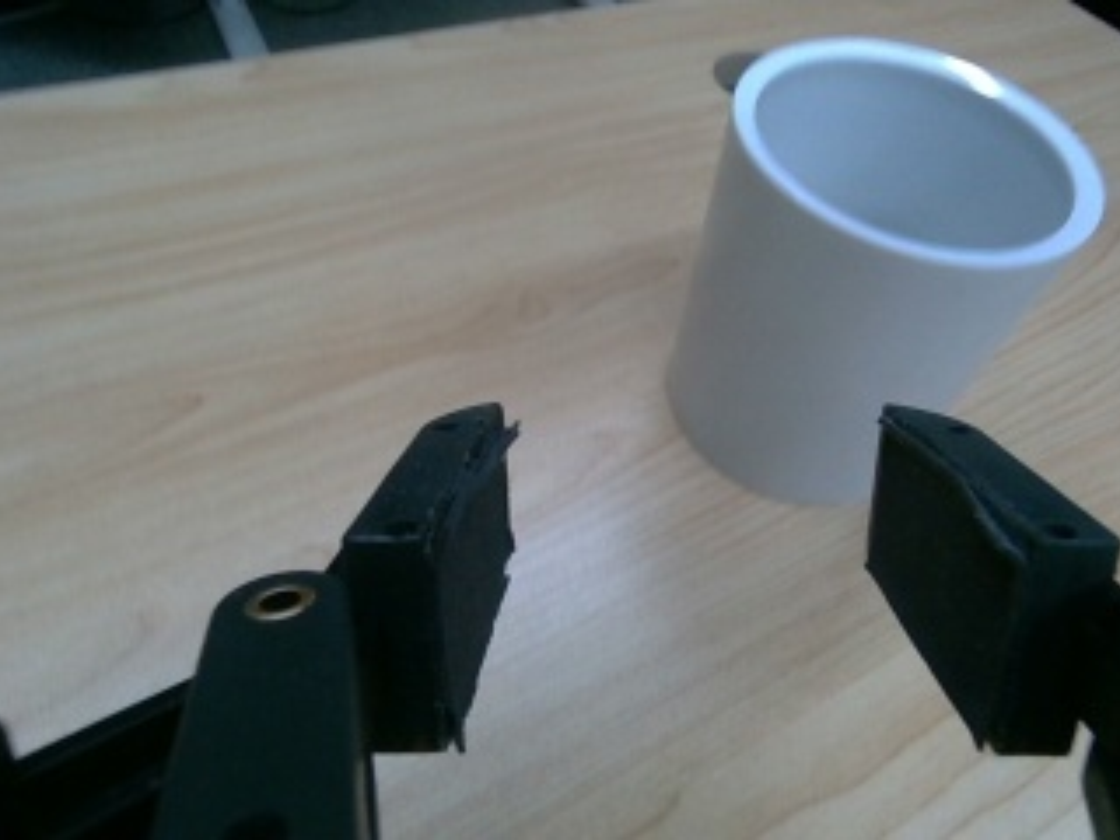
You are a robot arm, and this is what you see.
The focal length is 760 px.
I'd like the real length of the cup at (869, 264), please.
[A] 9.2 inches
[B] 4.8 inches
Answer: B
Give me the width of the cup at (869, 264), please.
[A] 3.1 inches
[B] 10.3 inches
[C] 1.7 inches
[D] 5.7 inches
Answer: A
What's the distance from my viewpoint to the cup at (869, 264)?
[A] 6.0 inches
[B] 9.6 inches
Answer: A
